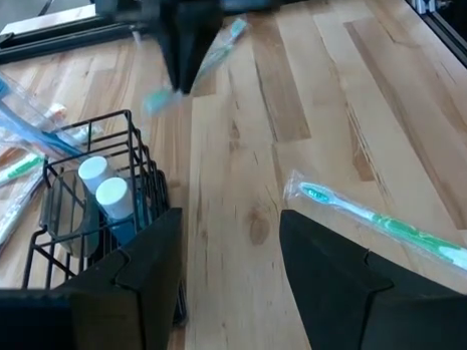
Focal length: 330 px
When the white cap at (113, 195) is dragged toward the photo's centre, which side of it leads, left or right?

Right

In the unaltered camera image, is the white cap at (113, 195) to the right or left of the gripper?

Left

